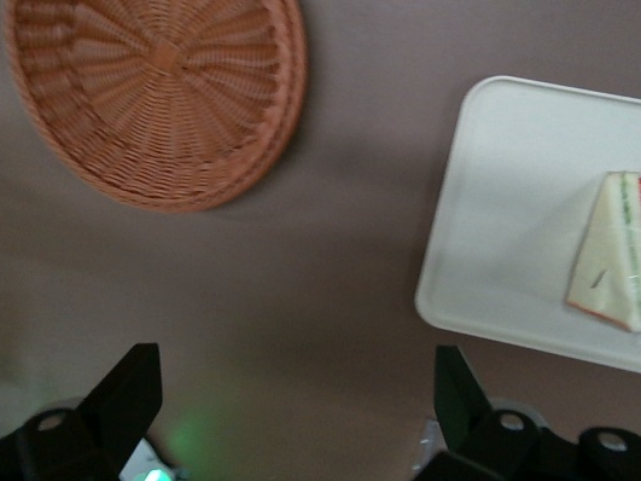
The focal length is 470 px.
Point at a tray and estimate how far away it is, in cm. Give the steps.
Pixel: (535, 148)
Endpoints: (564, 354), (622, 97)
Size in pixels = sqrt((622 - 564)^2 + (354 - 97)^2) = 263 px
Real size ≈ 26.7 cm
Depth = focal length * real size / size in pixels = 470 * 26.7 / 263 = 47.7 cm
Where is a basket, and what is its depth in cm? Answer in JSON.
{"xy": [157, 47], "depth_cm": 45.8}
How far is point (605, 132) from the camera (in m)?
0.424
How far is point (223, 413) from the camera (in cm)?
60.3
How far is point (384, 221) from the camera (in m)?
0.486
